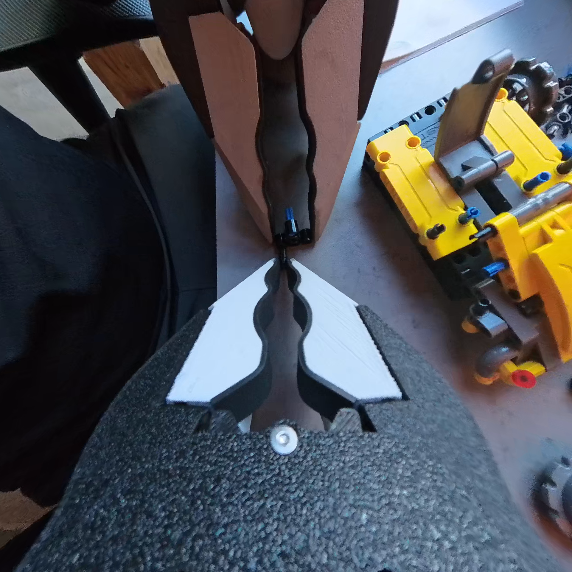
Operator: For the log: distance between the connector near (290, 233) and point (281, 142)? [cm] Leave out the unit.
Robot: 7.6
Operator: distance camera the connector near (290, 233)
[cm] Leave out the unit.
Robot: 14.5
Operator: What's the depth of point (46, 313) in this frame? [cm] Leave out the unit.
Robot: 15.4
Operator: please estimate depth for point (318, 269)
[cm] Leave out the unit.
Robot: 15.2
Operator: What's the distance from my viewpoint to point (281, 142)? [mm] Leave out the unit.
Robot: 171
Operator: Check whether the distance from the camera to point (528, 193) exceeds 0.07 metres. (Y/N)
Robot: Y
